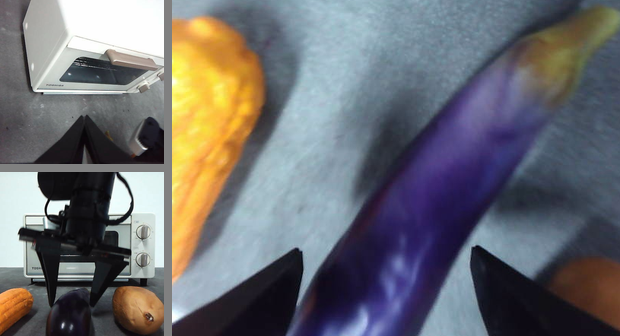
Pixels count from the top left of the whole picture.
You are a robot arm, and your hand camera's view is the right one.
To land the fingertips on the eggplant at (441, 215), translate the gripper 1.8 centimeters to the right, 1.7 centimeters up and 0.1 centimeters forward.
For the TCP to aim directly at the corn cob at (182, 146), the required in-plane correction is 7.2 centimeters to the left and 3.8 centimeters up.
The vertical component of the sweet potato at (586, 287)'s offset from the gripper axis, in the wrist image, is 0.7 centimeters down.
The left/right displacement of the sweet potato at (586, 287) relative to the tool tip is 6.8 centimeters to the right.
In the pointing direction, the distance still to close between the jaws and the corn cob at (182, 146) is 1.2 centimeters.
